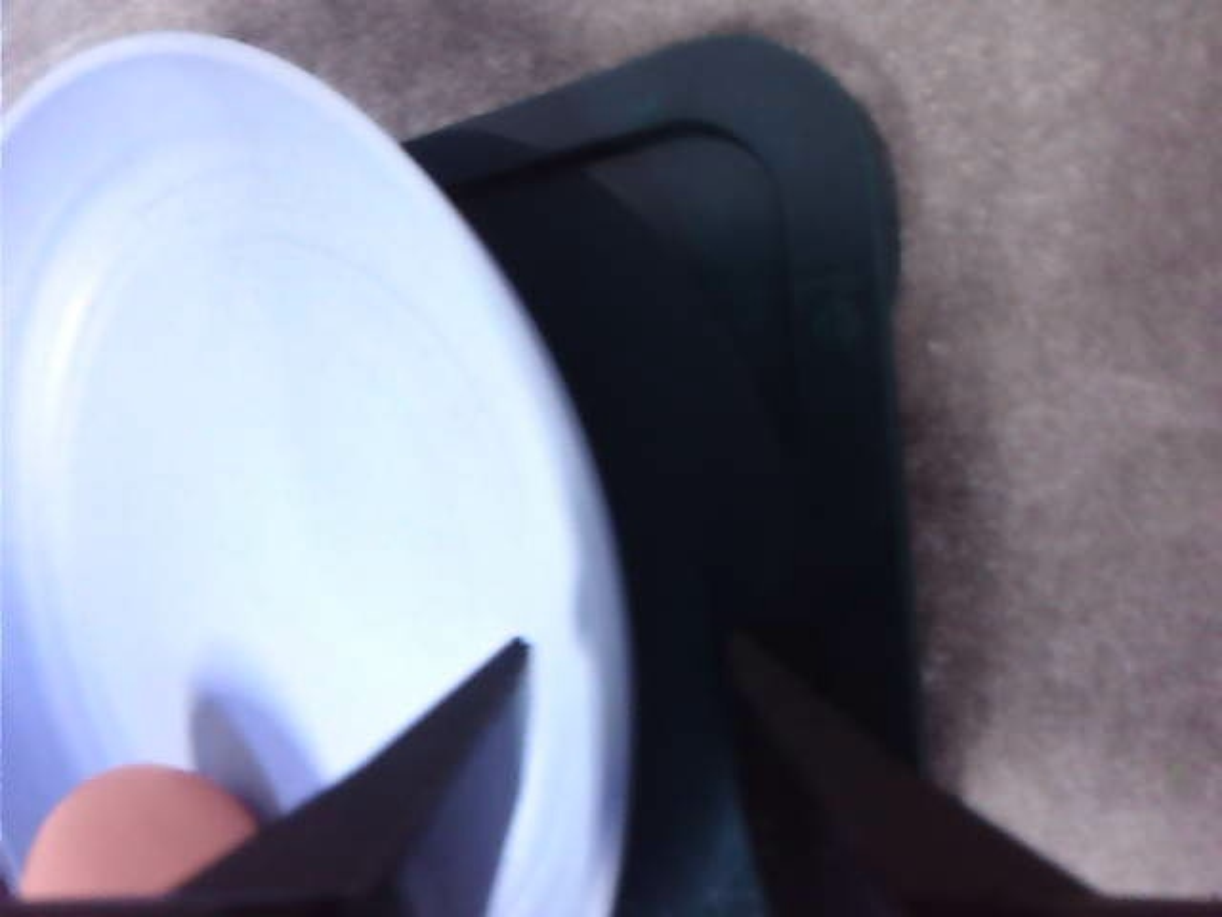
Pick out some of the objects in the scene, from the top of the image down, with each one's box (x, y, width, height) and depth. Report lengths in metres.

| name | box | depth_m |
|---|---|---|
| white plate | [0, 34, 628, 883] | 0.156 |
| dark green plastic tray | [407, 38, 513, 877] | 0.119 |
| orange ball | [19, 764, 237, 136] | 0.163 |

